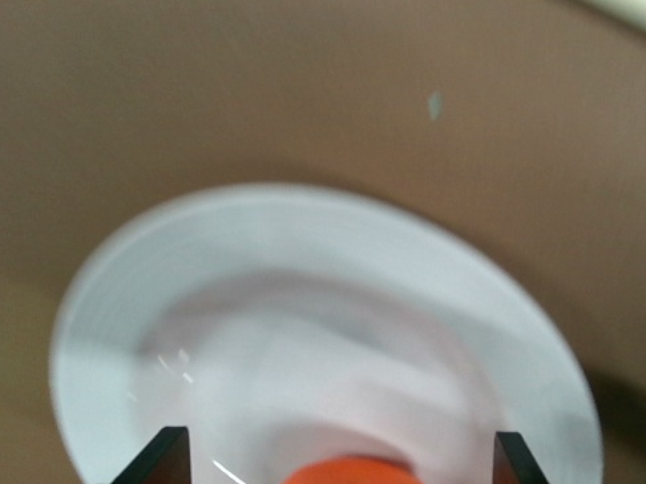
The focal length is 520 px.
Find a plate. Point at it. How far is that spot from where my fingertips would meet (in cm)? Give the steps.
Where the fingertips would meet: pixel (342, 459), depth ≈ 16.4 cm
Plate: pixel (305, 325), depth ≈ 20.8 cm
Ahead = object depth - fingertip depth = 20.8 - 16.4 = 4.4 cm
Right of the fingertips ≈ -1.8 cm
Down from the fingertips ≈ -3.8 cm
Distance = √(ahead² + right² + down²) = √(4.4² + (-1.8)² + (-3.8)²) = 6.1 cm
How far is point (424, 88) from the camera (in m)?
0.173
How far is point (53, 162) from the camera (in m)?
0.213
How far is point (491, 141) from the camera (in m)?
0.176
